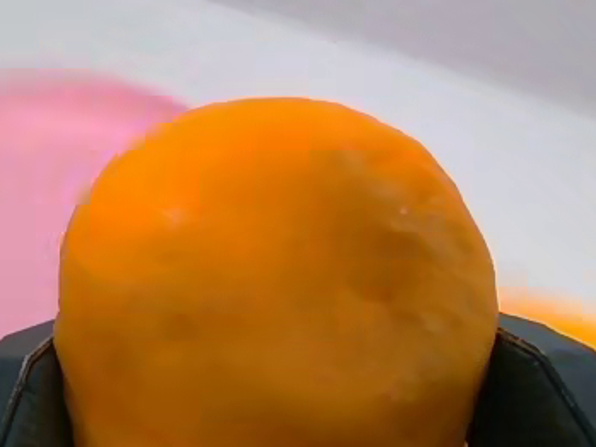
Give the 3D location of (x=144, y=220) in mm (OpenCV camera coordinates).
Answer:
(-17, 0, 75)

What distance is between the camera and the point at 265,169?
0.078m

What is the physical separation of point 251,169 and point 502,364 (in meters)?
0.039

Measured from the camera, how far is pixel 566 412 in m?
0.072

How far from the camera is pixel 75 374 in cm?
7.6

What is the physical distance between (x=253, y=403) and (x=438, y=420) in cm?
2.3

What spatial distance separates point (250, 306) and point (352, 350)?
0.040 feet

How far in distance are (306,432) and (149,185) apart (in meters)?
0.033

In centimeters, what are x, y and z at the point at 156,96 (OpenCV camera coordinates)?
(-6.3, -5.7, 29.9)

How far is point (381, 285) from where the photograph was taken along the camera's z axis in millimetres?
78

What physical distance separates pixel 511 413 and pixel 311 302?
1.13 inches

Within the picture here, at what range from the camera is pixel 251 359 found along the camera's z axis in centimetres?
7.1

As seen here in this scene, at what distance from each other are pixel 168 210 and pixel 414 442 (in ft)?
0.126

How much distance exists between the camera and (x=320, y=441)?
0.071 m

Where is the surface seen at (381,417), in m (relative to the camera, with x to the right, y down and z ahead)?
(0.009, 0.021, 0.074)

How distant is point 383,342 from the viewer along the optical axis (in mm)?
76

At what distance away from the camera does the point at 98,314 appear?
0.241ft

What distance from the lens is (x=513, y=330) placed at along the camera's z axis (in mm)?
88
